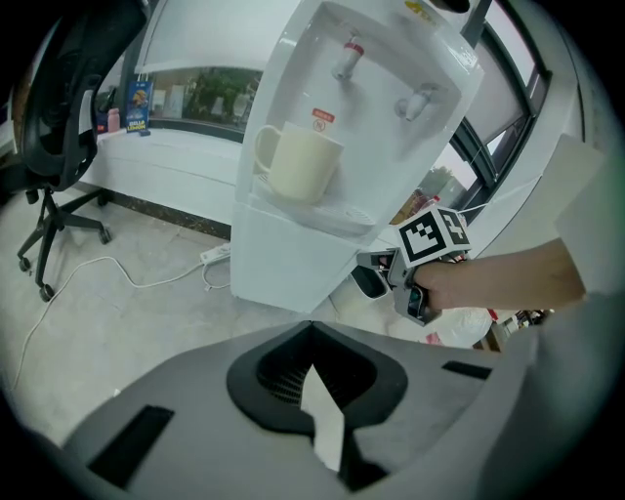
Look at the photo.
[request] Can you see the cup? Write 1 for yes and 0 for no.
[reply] 1
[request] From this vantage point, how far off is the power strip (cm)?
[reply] 56 centimetres
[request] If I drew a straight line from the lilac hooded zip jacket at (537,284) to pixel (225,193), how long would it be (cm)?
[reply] not in the image
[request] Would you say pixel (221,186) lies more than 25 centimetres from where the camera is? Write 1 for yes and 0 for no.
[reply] 1
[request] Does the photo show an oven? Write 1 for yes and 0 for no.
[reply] 0
